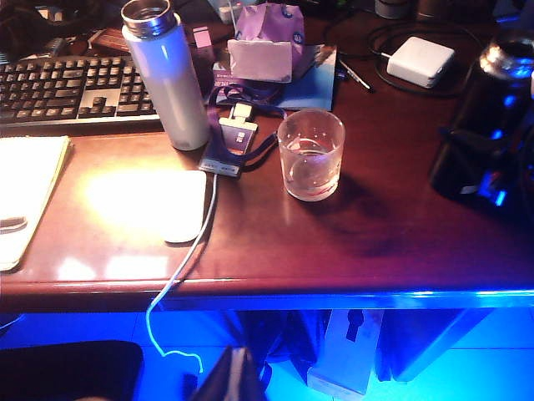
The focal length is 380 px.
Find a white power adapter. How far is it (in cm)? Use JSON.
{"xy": [420, 62], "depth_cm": 59.8}
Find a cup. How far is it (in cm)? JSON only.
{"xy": [310, 134], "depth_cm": 48.6}
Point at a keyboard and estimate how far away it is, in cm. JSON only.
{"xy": [75, 91], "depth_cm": 61.5}
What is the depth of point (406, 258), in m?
0.441
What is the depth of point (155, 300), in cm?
44.3
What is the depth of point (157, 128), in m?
0.595
